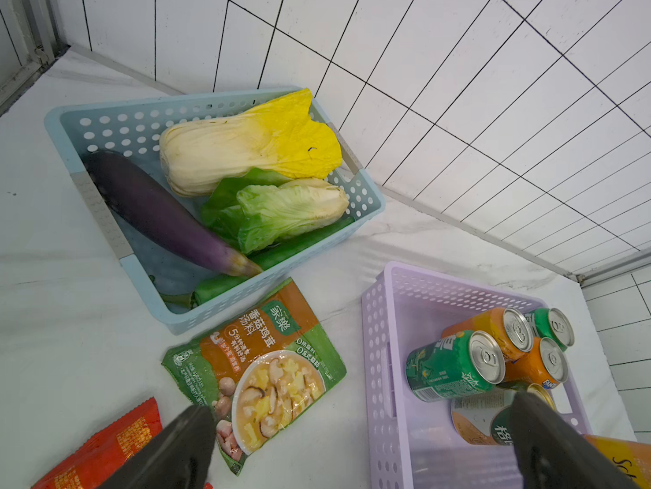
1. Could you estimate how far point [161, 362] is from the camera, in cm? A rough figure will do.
29
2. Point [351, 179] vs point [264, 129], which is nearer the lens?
point [264, 129]
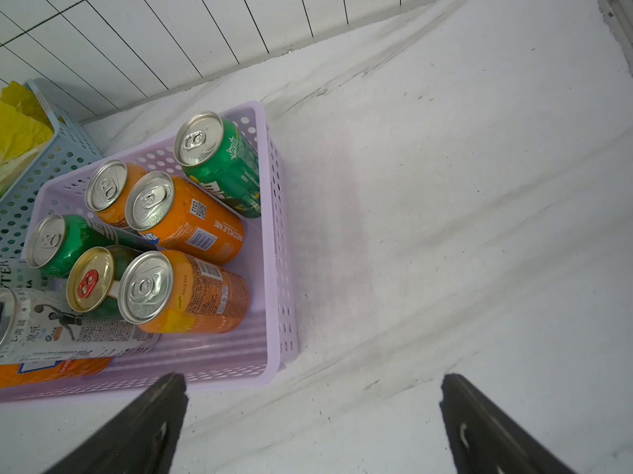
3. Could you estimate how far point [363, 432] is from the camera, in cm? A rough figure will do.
24
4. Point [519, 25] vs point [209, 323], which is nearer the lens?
point [209, 323]
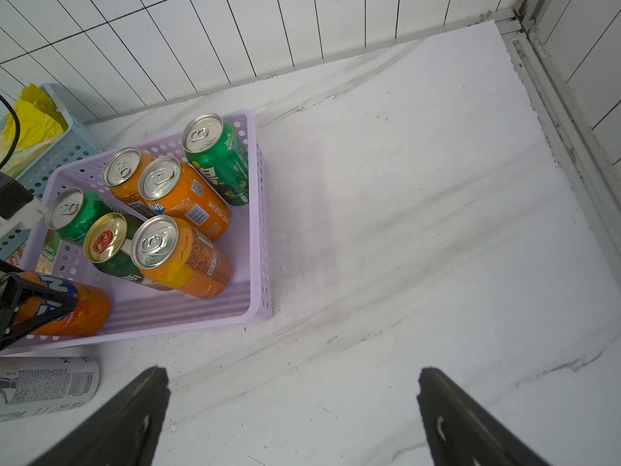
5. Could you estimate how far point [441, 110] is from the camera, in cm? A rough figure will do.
38
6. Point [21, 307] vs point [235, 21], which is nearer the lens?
point [21, 307]
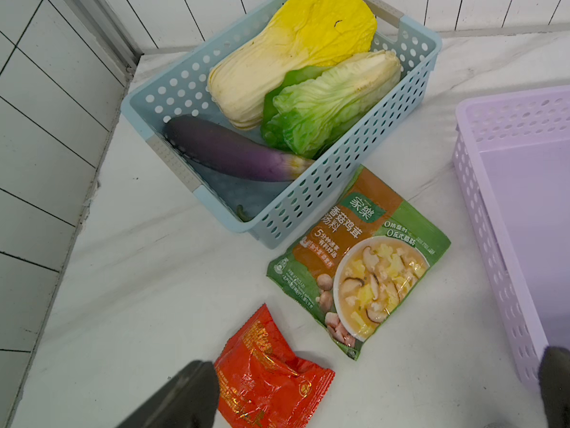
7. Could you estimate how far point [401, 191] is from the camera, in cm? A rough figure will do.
35
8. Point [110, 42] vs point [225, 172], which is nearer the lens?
point [225, 172]
